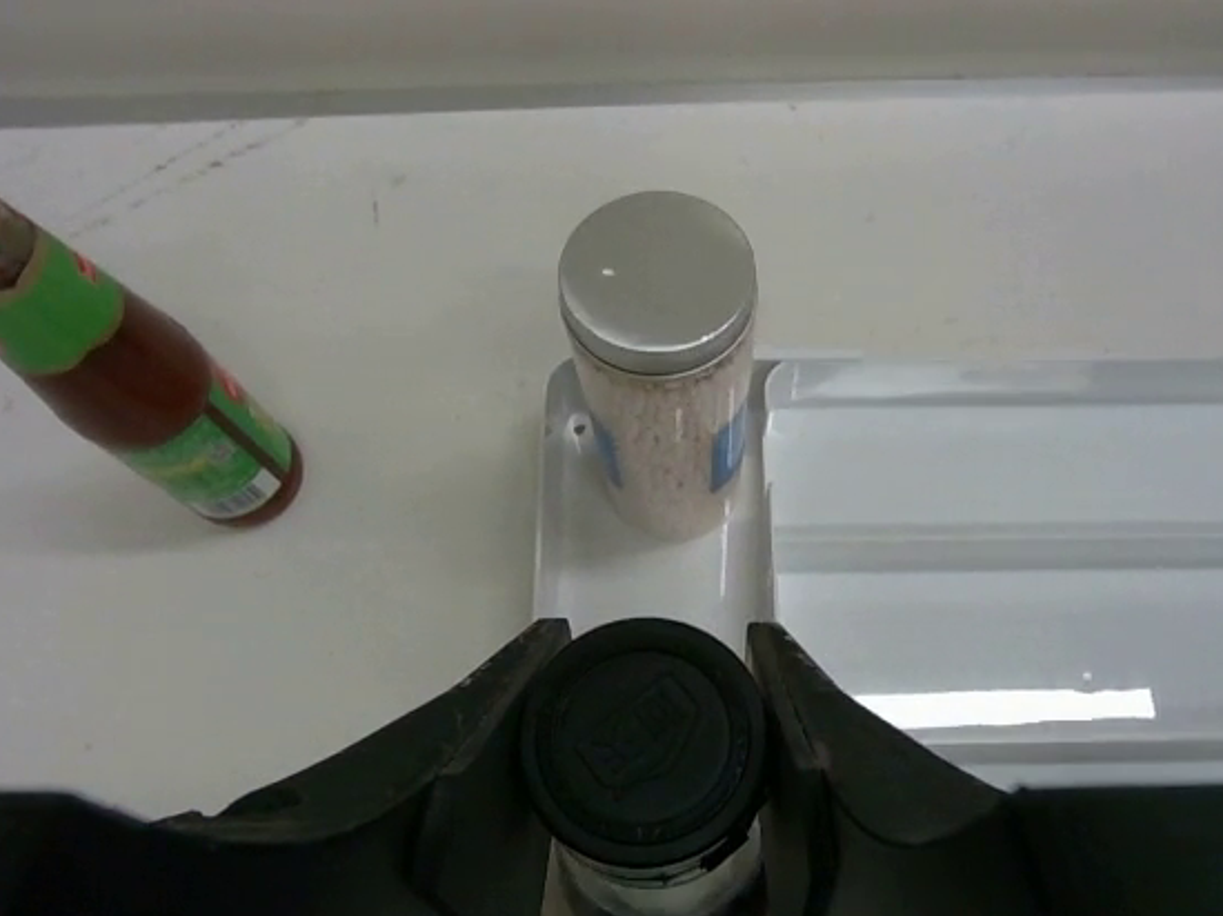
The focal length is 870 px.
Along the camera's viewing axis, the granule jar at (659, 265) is 25.1 cm out.
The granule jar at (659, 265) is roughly 5.3 cm across.
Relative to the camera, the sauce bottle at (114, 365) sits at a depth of 28.1 cm.
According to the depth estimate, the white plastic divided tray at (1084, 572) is 37.4 cm from the camera.
